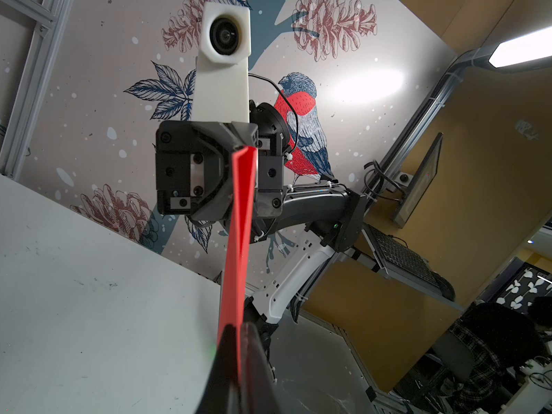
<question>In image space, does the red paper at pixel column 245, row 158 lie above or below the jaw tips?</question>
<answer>above</answer>
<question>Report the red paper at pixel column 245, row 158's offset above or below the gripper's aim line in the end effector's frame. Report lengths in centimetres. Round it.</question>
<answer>6 centimeters up</answer>
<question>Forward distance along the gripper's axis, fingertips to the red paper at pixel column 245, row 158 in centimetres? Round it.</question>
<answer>approximately 2 centimeters</answer>
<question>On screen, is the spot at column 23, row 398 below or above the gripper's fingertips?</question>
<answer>below</answer>
